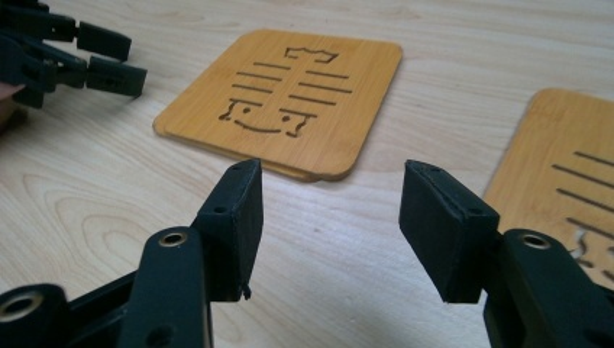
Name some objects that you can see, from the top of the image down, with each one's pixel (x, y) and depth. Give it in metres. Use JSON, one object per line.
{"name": "wooden coaster", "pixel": [306, 106], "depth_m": 0.214}
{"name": "wooden coaster", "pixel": [555, 177], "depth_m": 0.162}

